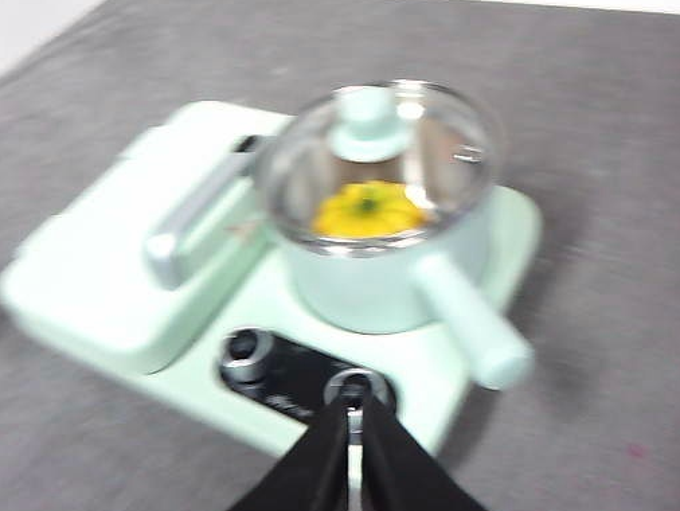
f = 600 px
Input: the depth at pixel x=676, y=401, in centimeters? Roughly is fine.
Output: 39 cm
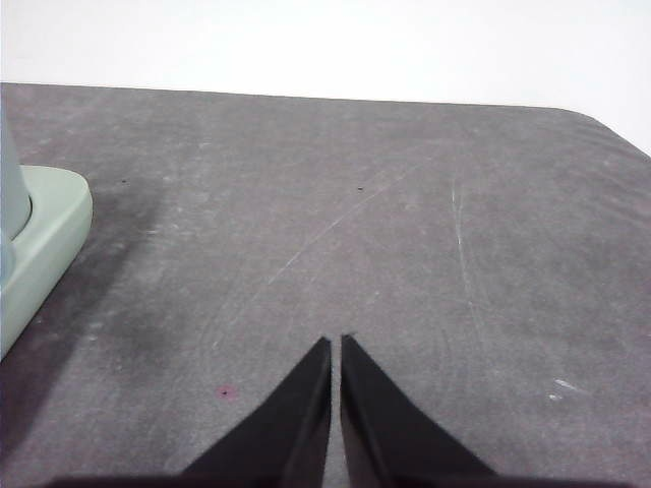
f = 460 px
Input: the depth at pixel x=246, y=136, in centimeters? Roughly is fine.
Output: 54 cm
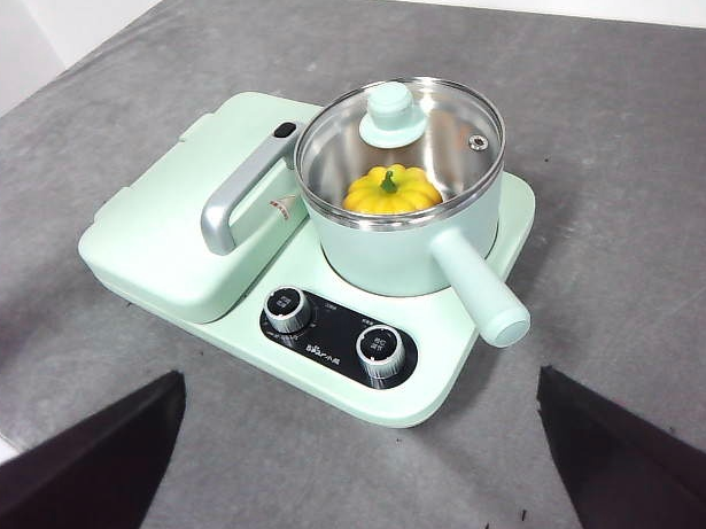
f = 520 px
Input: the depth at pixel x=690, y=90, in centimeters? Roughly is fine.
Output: 57 cm
